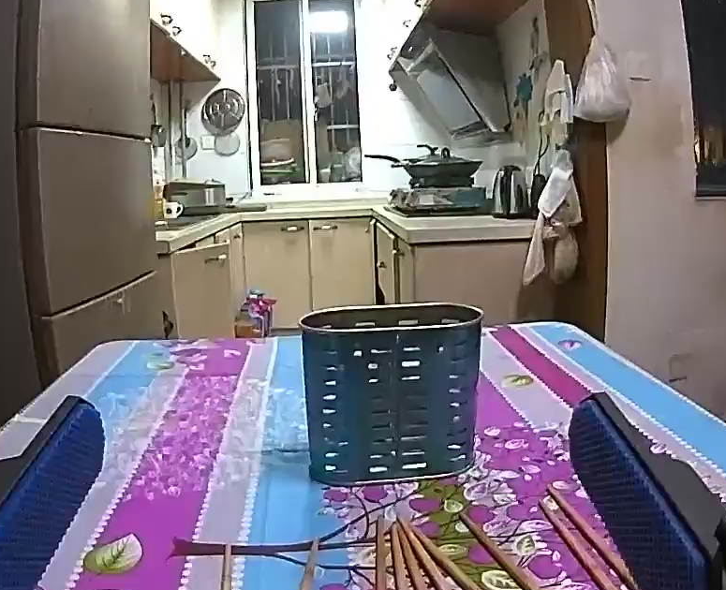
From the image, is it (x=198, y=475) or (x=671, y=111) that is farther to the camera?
(x=671, y=111)

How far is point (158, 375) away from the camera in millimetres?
737

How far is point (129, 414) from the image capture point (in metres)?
0.610

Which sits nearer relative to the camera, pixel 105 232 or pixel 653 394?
pixel 653 394

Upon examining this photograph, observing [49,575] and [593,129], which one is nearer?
[49,575]

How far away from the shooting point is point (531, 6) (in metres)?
1.954

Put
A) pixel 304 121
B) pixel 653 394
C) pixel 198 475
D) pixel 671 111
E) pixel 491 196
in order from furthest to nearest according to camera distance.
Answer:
pixel 304 121
pixel 491 196
pixel 671 111
pixel 653 394
pixel 198 475

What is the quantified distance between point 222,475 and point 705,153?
1.865 meters

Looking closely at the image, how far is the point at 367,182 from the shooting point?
12.483ft

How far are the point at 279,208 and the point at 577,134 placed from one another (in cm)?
207.9

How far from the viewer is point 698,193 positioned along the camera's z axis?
5.430ft

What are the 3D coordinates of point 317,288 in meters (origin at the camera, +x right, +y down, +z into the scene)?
(-0.270, -0.035, 3.406)

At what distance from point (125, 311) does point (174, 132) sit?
101.02 inches

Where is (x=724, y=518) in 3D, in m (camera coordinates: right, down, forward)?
(0.056, 0.036, 0.072)

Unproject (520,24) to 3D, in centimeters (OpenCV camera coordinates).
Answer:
(65.6, -108.0, 210.3)

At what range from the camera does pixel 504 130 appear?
243.0 cm

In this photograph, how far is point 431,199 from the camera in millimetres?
2426

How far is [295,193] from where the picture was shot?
370.0cm

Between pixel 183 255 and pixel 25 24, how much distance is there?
3.823 ft

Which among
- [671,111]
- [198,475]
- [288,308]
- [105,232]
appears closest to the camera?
[198,475]

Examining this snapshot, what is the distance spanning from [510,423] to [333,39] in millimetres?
3612

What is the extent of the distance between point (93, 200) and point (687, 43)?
1.811 meters

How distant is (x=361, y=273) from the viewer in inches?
133.00
